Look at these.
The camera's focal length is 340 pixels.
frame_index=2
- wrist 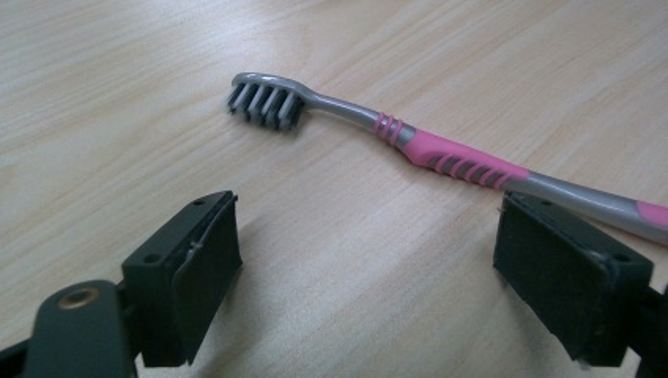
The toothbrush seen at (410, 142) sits 116 mm from the camera.
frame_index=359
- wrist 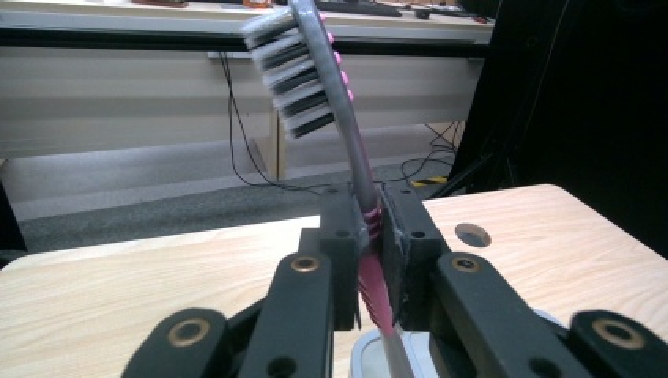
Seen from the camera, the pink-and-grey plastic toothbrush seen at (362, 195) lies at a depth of 96 mm.
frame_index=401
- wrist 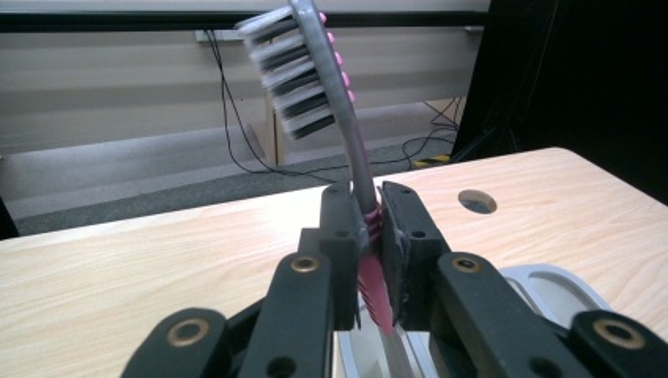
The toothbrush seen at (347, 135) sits 92 mm from the camera.
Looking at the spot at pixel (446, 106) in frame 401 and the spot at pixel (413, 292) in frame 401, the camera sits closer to the spot at pixel (413, 292) in frame 401.
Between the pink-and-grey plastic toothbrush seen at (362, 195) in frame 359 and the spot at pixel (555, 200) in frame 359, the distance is 587 mm.
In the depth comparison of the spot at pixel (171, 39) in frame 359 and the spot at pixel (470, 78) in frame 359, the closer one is the spot at pixel (171, 39) in frame 359.
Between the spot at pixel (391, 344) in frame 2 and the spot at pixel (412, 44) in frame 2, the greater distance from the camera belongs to the spot at pixel (412, 44) in frame 2.
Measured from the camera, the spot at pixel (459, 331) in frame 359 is 62 mm away.
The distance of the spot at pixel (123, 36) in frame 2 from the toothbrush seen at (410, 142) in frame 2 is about 138 mm.
